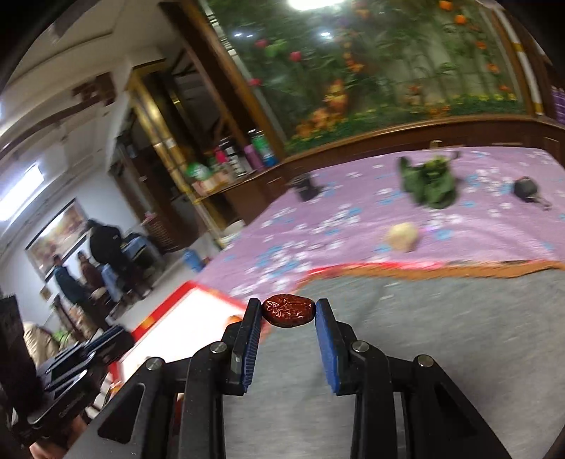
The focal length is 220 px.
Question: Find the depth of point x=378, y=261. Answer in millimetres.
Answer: From the lens, point x=378, y=261 is about 271 millimetres away.

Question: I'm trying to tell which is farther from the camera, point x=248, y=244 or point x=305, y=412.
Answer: Of point x=248, y=244 and point x=305, y=412, the one farther from the camera is point x=248, y=244.

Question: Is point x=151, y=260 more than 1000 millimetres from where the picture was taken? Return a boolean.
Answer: true

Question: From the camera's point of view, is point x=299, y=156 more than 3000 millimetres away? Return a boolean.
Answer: false

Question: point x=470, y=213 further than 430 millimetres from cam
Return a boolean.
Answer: false

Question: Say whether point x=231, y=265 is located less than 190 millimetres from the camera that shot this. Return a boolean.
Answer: false

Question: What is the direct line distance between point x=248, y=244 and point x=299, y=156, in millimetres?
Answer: From point x=248, y=244 to point x=299, y=156 it is 1105 millimetres.

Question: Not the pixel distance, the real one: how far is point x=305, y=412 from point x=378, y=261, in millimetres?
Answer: distance from point x=305, y=412 to point x=378, y=261 is roughly 204 millimetres

